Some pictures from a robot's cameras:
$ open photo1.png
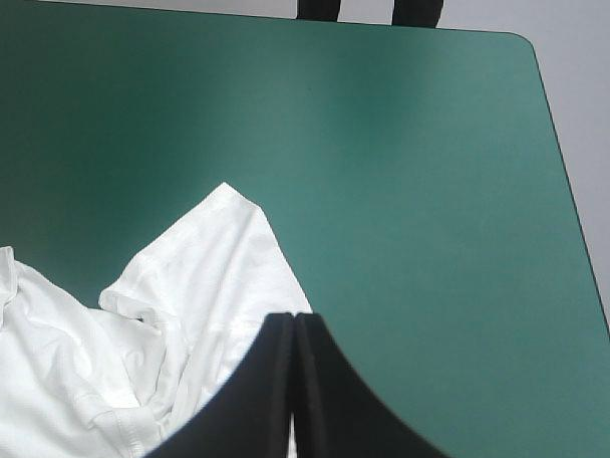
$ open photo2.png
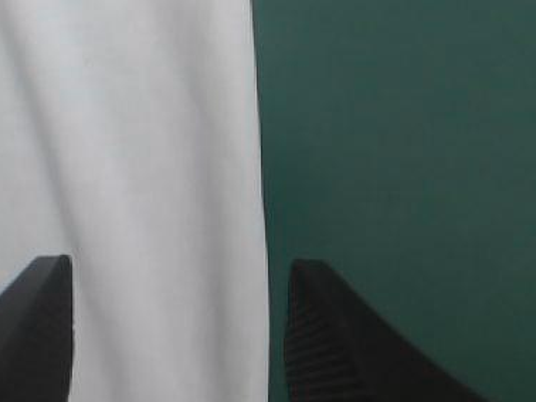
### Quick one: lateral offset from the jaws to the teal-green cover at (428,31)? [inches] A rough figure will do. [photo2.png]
Right by 4 inches.

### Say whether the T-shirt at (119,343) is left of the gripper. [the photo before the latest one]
Yes.

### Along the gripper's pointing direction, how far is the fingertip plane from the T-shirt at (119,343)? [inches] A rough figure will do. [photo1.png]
Approx. 11 inches.

